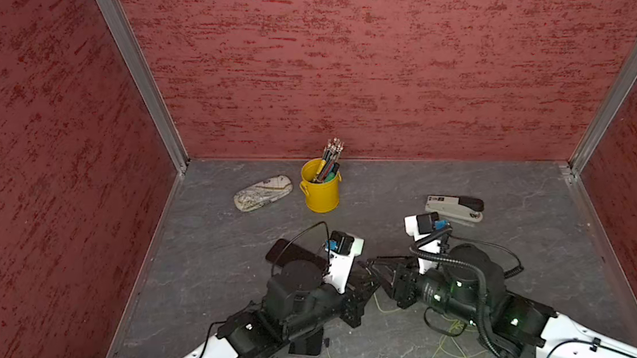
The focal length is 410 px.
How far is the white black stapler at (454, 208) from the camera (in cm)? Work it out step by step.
Real size ≈ 15.3 cm
Endpoints: (424, 206), (483, 210)
Size in the image = √((483 − 424)² + (210 − 206)²) = 59 px
Depth = focal length × real size / size in the image = 410 × 15.3 / 59 = 106.3 cm
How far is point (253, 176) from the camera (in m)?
1.216
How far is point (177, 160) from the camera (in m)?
1.236
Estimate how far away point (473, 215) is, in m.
1.103
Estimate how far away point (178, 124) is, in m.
1.168
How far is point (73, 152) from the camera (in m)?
0.807
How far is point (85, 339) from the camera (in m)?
0.852
